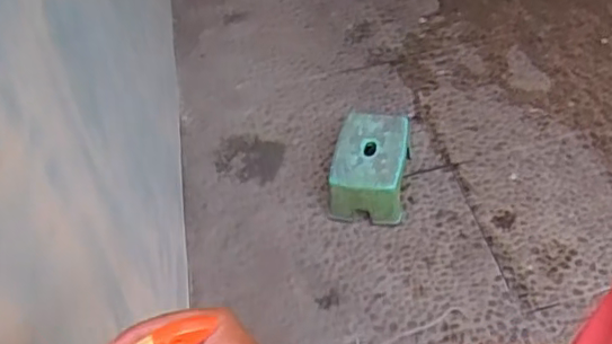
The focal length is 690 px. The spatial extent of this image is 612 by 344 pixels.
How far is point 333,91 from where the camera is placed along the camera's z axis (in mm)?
2165

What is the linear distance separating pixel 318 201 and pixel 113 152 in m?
0.76

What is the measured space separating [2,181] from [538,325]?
1211mm

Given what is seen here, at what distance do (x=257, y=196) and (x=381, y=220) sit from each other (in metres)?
0.36

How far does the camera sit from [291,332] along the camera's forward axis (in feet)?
5.34

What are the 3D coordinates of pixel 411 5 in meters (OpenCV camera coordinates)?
(0.385, -0.600, 2.444)

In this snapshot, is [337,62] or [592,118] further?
[337,62]

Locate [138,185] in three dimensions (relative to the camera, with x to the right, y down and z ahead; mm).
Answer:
(-327, 27, 1392)

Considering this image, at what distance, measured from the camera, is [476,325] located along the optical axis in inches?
62.73

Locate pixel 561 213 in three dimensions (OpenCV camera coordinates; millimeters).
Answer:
(677, 110, 1753)

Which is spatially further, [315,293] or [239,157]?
[239,157]

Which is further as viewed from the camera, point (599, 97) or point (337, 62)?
point (337, 62)

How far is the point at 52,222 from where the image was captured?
93.1 cm

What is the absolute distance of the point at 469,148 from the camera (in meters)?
1.93

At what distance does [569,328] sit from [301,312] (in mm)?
634

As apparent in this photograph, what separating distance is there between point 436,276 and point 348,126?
472 millimetres

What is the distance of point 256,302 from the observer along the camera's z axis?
178.2cm

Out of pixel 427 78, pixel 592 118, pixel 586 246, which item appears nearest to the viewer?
pixel 586 246

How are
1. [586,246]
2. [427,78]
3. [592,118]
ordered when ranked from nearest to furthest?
[586,246], [592,118], [427,78]

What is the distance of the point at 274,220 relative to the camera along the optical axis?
1.87 metres

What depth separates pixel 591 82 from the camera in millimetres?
2030

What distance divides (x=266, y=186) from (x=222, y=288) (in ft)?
1.02

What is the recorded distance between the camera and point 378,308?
1642 millimetres
